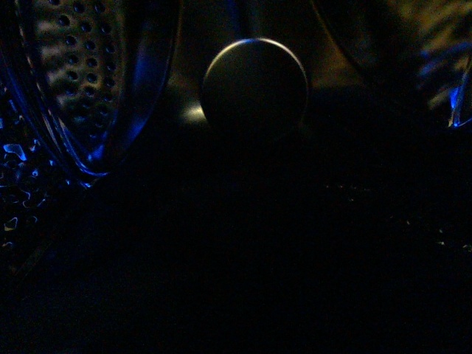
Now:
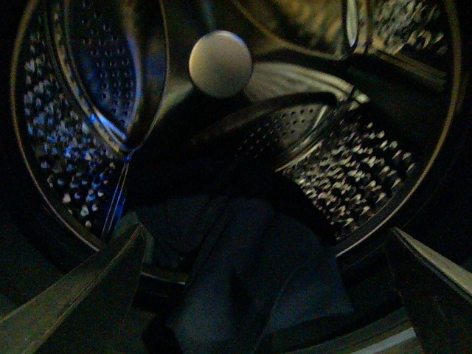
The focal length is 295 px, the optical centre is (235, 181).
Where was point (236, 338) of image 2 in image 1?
out of view
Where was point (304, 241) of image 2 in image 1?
out of view
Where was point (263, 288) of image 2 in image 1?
out of view
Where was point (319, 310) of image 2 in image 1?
out of view
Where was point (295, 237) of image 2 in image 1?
out of view
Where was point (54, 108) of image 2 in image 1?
out of view
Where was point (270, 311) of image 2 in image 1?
out of view
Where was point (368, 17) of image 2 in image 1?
out of view
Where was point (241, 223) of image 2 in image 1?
out of view
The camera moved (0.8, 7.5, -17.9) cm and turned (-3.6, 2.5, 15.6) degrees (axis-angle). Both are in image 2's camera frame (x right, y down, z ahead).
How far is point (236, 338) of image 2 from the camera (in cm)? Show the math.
In image 1: out of view, so can't triangulate
Depth by eye ~ 23.3 cm
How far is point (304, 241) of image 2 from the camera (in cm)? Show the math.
In image 1: out of view, so can't triangulate
Depth by eye ~ 30.5 cm
